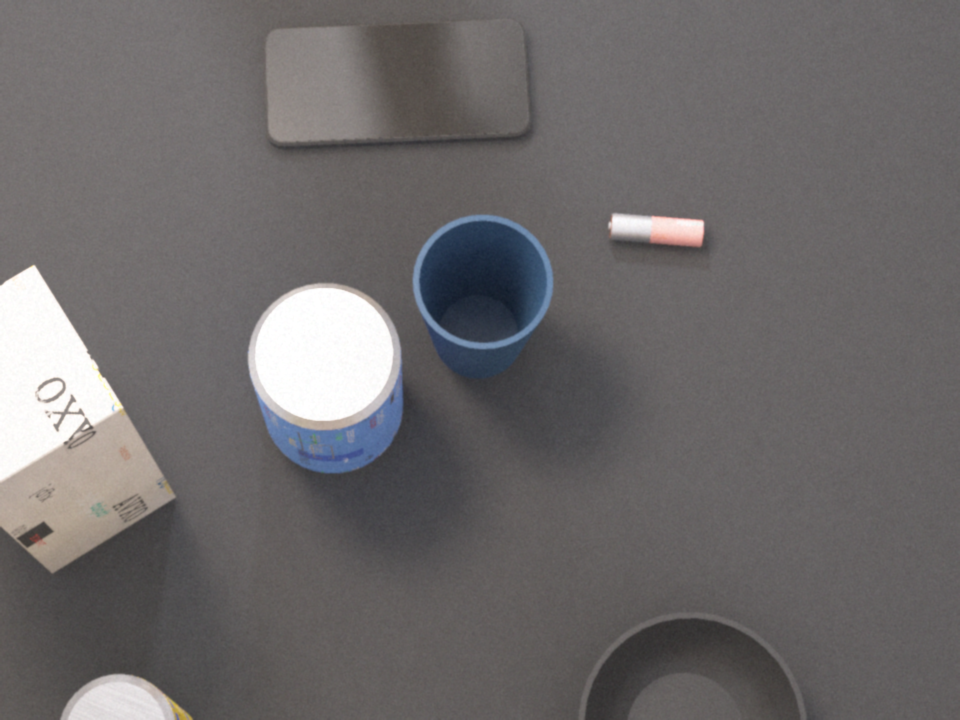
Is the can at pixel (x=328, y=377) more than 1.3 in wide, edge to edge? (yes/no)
Yes

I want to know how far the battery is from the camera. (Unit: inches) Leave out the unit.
44.4

